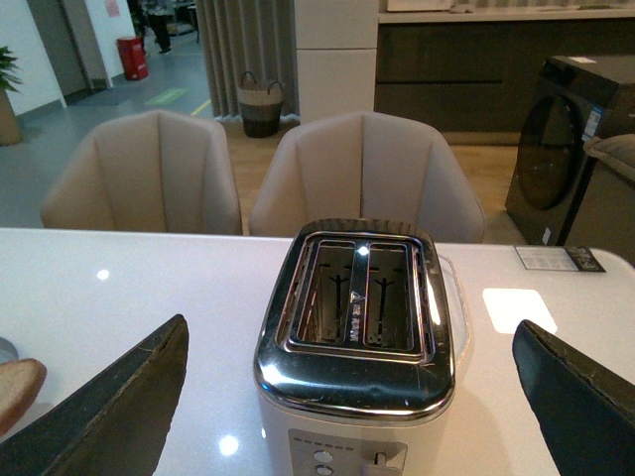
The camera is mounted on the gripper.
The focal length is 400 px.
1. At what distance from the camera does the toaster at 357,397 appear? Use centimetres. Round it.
It's roughly 26 cm from the lens.
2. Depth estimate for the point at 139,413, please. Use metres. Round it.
It's 0.08 m away.
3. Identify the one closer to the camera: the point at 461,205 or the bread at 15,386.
Should be the bread at 15,386.
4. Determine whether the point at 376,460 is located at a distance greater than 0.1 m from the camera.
Yes.
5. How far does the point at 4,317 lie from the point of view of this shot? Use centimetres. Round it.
Maybe 60 cm.
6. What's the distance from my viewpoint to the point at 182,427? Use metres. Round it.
Its depth is about 0.45 m.
